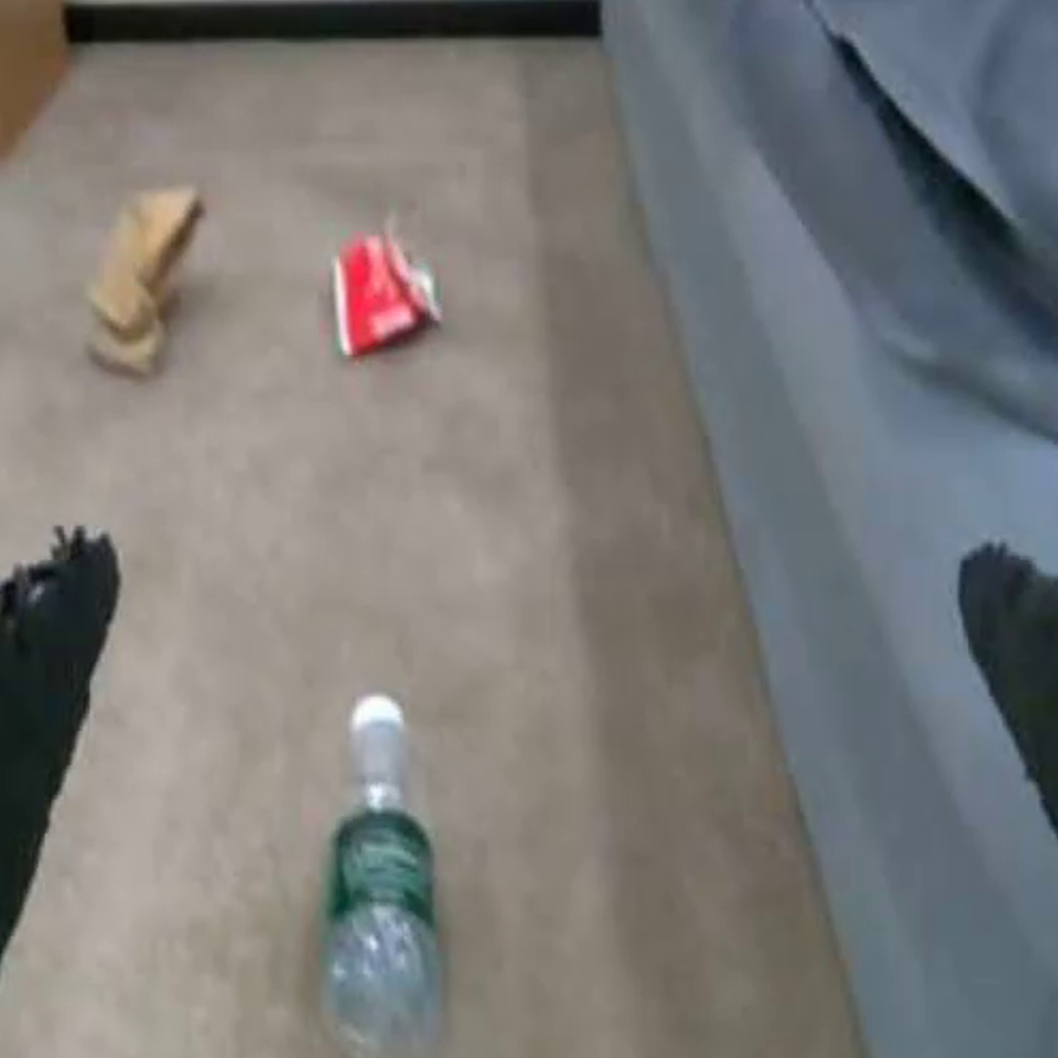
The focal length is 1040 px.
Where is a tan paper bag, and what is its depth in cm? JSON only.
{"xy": [142, 272], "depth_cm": 98.1}
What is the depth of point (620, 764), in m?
0.67
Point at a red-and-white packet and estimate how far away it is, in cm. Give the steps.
Pixel: (379, 291)
Endpoints: (333, 301), (434, 281)
Size in pixels = sqrt((434 - 333)^2 + (301 - 281)^2) = 103 px
Physical size: about 10.4 cm
Depth = focal length * physical size / size in pixels = 1040 * 10.4 / 103 = 105.0 cm
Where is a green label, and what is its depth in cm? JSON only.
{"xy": [383, 888], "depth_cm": 52.4}
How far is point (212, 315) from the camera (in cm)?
107.0
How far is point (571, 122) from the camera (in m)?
1.43
